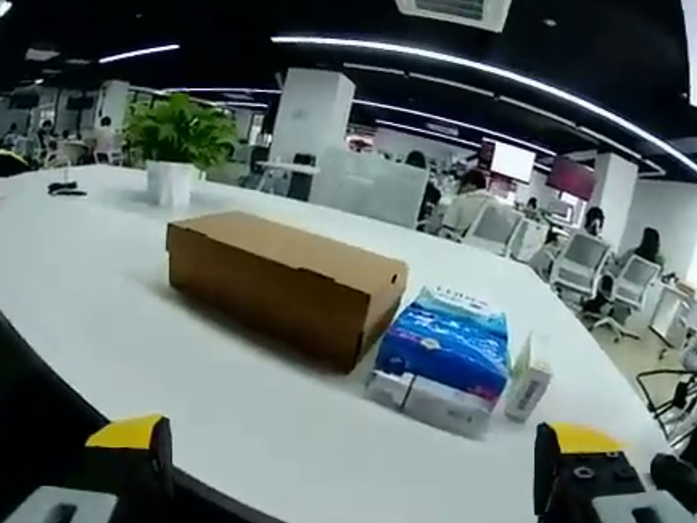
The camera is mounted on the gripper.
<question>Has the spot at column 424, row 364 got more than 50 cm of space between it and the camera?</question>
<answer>no</answer>
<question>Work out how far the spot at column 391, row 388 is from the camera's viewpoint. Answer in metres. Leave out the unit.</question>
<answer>0.301</answer>
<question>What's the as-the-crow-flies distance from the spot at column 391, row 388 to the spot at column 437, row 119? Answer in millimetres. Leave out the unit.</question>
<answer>5496</answer>
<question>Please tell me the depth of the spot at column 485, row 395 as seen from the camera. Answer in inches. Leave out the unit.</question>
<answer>11.4</answer>
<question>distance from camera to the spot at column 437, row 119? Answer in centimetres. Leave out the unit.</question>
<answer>503.4</answer>
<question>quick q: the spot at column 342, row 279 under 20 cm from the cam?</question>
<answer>no</answer>
